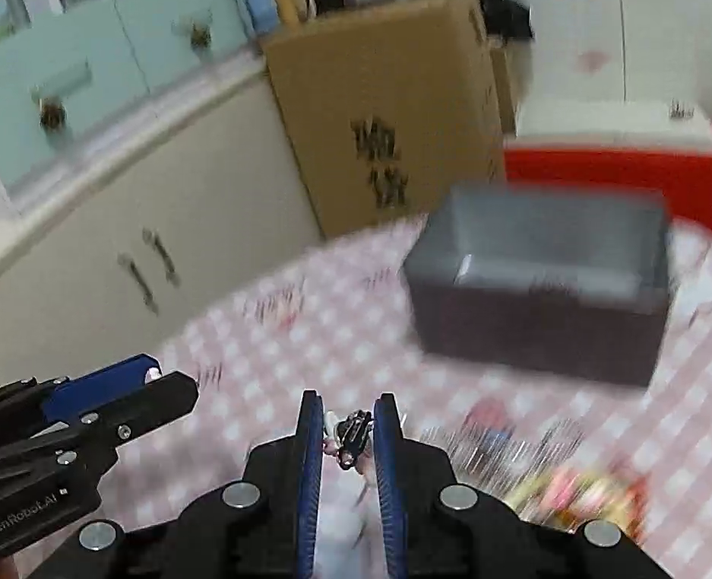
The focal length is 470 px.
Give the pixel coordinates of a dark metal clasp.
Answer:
(351, 434)

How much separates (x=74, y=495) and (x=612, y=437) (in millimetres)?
236

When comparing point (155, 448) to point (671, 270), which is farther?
point (155, 448)

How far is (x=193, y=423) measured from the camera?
29.2 centimetres

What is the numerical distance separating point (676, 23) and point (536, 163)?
71.8cm

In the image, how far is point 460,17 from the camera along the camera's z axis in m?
0.809

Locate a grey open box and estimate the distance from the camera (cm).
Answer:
(541, 290), 21.0 cm

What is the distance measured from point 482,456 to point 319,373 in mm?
121

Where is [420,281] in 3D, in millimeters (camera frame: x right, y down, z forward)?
(34, -4, 244)

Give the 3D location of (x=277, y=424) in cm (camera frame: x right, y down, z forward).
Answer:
(-4.7, 8.2, 27.6)

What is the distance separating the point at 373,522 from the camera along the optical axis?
21.2 cm

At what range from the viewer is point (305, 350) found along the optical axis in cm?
32.1

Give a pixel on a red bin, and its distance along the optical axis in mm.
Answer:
(621,176), 1147 mm

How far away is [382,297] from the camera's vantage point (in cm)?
34.2

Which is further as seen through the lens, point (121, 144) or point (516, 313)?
point (121, 144)

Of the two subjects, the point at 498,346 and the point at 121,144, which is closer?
the point at 498,346

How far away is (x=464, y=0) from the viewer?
0.852 metres

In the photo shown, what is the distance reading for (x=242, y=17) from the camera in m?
1.020

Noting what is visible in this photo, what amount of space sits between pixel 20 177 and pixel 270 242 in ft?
1.930

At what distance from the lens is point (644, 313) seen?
18.8cm
